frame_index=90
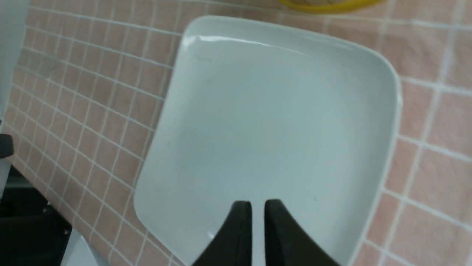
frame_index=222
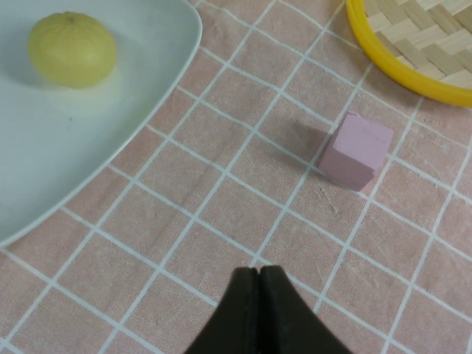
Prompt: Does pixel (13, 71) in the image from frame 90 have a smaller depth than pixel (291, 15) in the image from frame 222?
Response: no

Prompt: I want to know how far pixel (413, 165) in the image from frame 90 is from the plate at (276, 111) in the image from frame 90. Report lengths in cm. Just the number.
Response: 12.7

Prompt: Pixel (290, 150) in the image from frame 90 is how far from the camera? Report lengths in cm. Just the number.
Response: 30.9

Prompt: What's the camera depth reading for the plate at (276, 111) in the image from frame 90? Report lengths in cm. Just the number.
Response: 32.2

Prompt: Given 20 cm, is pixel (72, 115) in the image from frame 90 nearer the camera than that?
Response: no

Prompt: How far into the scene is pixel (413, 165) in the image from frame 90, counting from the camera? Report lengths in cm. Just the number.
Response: 25.2

